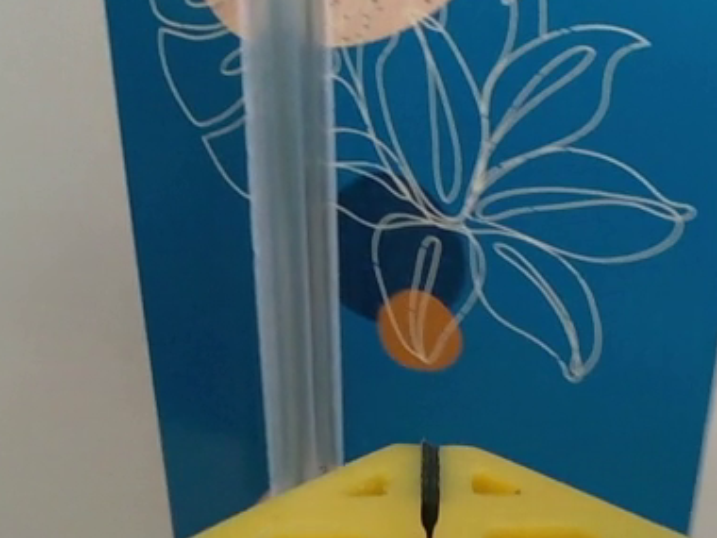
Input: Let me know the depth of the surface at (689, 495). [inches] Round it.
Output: Approximately 18 inches
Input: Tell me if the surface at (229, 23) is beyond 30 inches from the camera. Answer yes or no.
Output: No
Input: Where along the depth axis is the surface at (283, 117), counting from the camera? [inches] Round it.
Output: Approximately 18 inches
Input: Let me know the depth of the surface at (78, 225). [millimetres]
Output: Approximately 355 millimetres
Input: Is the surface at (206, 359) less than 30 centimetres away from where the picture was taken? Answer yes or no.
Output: No
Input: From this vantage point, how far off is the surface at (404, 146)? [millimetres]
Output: Approximately 459 millimetres
